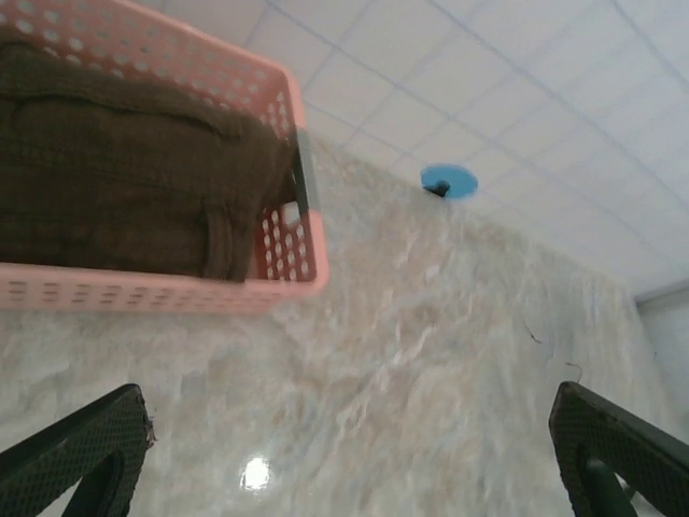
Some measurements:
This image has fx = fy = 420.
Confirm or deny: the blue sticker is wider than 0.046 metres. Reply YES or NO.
YES
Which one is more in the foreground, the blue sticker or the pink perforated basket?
The pink perforated basket sits closer.
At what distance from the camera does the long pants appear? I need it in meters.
The long pants sits about 0.238 metres away.
